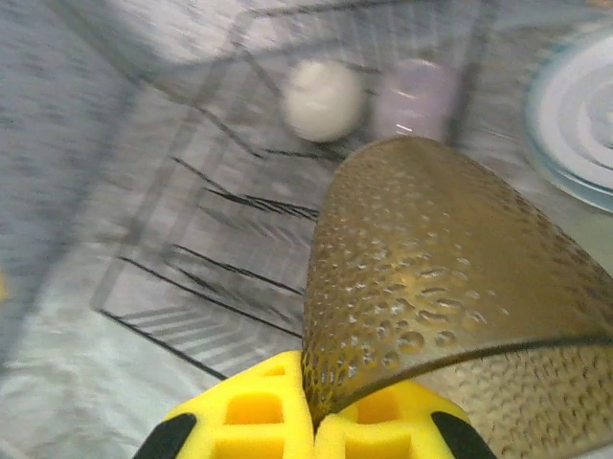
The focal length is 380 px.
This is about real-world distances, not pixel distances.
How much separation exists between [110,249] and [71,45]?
42.9 centimetres

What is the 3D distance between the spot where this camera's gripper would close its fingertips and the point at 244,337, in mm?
394

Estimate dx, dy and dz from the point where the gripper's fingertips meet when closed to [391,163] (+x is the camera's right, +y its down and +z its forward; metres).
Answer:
(0.020, -0.052, 0.002)

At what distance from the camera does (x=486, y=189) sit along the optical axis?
0.259 feet

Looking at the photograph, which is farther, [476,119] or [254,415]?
[476,119]

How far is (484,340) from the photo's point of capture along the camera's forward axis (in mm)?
51

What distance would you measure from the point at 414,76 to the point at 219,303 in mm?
367

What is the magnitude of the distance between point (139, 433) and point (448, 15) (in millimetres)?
710

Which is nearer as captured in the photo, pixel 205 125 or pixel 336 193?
pixel 336 193

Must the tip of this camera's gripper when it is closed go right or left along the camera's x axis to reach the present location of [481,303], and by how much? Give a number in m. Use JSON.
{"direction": "right", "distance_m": 0.025}

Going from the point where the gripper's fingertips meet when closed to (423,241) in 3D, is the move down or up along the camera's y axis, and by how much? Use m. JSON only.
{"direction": "up", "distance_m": 0.033}

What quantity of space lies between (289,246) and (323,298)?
416 millimetres

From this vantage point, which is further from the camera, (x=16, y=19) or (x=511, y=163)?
(x=16, y=19)

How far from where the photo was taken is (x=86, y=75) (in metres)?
0.762

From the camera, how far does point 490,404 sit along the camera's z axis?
0.104 metres

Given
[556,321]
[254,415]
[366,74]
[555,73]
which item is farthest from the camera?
[366,74]

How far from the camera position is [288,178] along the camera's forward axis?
539 mm

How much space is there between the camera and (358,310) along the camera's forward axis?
66 millimetres

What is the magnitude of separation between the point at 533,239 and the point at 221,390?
0.209 feet

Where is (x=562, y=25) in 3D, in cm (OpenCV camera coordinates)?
(32.0, -25.7, 46.5)

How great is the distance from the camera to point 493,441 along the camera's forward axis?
0.336 ft

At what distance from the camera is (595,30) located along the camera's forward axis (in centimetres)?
40.3

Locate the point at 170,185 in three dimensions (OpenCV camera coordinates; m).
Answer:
(-0.236, -0.075, 0.639)

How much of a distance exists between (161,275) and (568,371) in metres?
0.554

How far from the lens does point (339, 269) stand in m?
0.077

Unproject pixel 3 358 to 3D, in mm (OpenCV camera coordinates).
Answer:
(-553, 233, 674)

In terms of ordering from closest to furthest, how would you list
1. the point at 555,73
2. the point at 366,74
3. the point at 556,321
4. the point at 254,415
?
1. the point at 556,321
2. the point at 254,415
3. the point at 555,73
4. the point at 366,74
